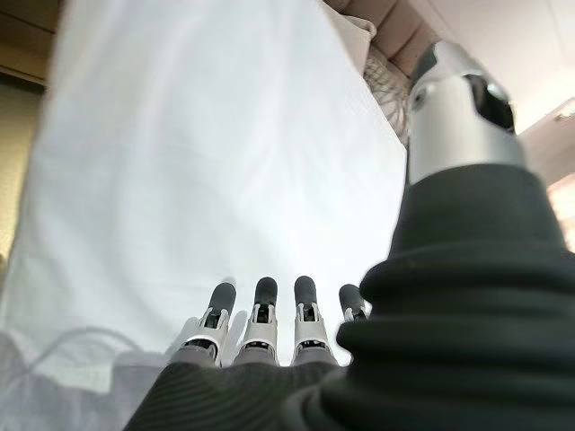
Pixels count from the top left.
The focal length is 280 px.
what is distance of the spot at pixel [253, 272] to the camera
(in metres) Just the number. 0.346
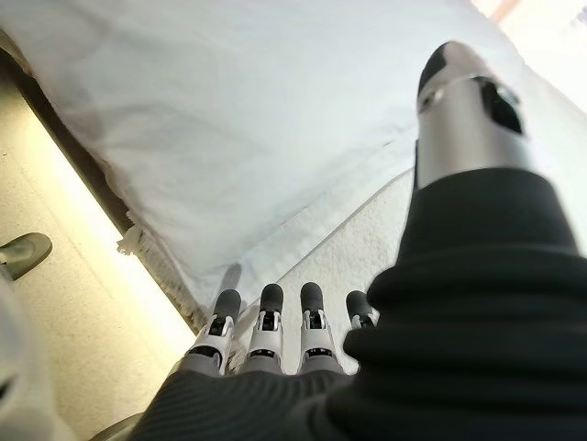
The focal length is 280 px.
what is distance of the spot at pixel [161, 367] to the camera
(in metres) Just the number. 0.544
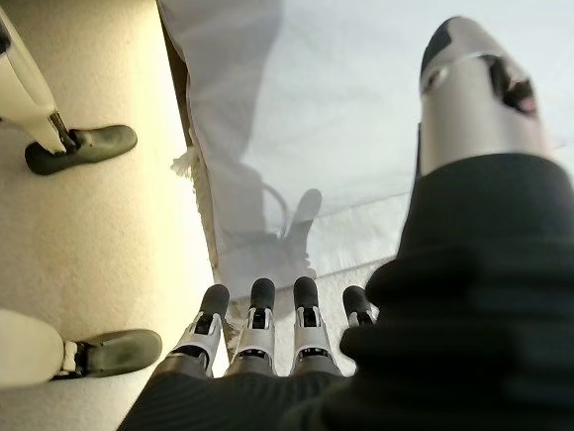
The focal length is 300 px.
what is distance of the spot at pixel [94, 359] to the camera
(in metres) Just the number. 0.475
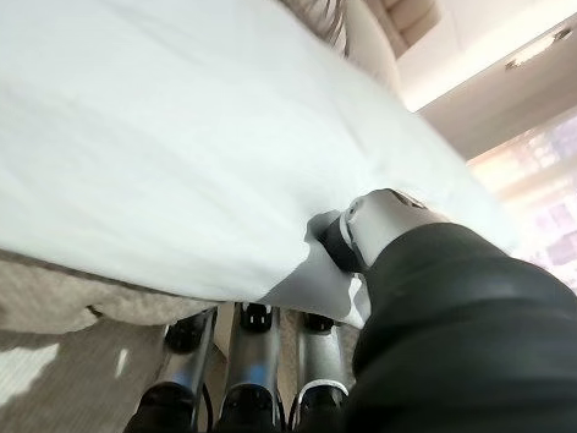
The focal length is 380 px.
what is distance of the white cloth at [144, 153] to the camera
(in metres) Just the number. 0.100
